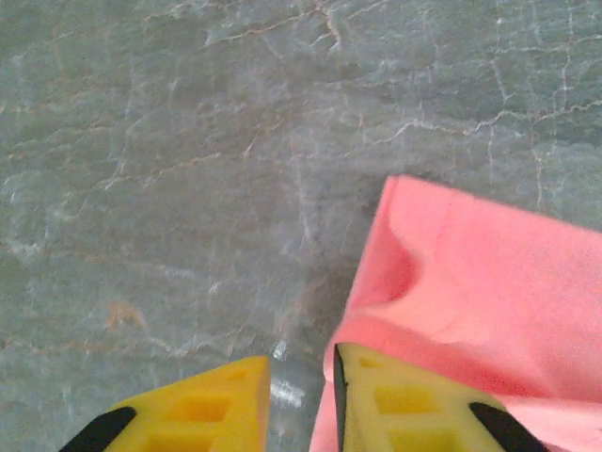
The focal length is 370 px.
Depth estimate for point column 435, row 383, please. Answer in centimetres. Answer in JSON.
Answer:
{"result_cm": 7.0}
nearer the camera? point column 32, row 238 or point column 499, row 223
Answer in JSON.
Answer:
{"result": "point column 499, row 223"}
What depth does the camera see point column 140, row 185 at (centimetres)? Answer in JSON.
Answer:
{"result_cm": 14.8}
how far is point column 140, row 185 from point column 32, row 238 in real life
Answer in centimetres. Answer in JSON.
Answer:
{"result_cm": 6.3}
Is it more than 6.7 centimeters from the camera to point column 451, row 179? Answer in JSON.
Answer:
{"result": true}
